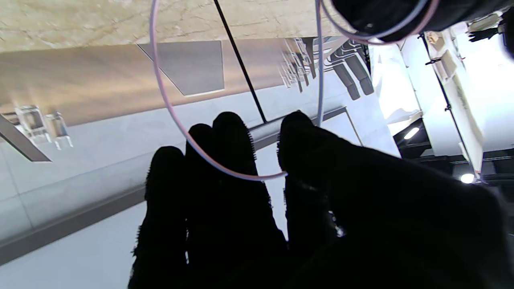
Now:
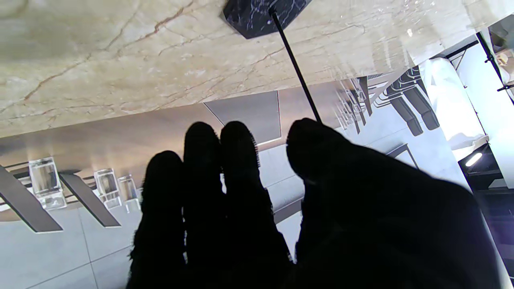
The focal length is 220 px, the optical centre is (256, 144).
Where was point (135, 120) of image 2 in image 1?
[60, 55]
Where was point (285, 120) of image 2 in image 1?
[229, 73]
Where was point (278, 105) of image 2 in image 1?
[222, 58]
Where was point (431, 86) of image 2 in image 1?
[377, 64]
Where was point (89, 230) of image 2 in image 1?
[15, 165]
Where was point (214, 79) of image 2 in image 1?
[144, 13]
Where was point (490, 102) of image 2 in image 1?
[426, 81]
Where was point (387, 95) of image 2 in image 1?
[330, 61]
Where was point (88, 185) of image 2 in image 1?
[10, 121]
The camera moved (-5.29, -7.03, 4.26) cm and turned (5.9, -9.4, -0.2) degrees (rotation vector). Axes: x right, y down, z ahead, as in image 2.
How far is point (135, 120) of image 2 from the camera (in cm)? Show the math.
In image 1: (60, 55)
Lens distortion: small
With the camera's turn undone = (60, 55) rotated by (-5.9, 9.4, 0.2) degrees = (122, 88)
Disparity in y = 88 − 120 = -32 px
Pixels from centre = 88 − 144 = -56 px
Depth = (focal length × move down − pixels from centre × move ahead) / disparity = (220 × (-7.03) − (-56) × 4.26) / (-32) = (-1546.6 − (-238.56)) / (-32) = -1308.04 / (-32) = 40.9 cm
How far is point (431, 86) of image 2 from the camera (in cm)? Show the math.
In image 1: (377, 64)
Lens distortion: small
With the camera's turn undone = (377, 64) rotated by (-5.9, 9.4, 0.2) degrees = (424, 82)
Disparity in x = 424 − 431 = -7 px, too small to triangulate
Depth by eye ≈ 331.1 cm
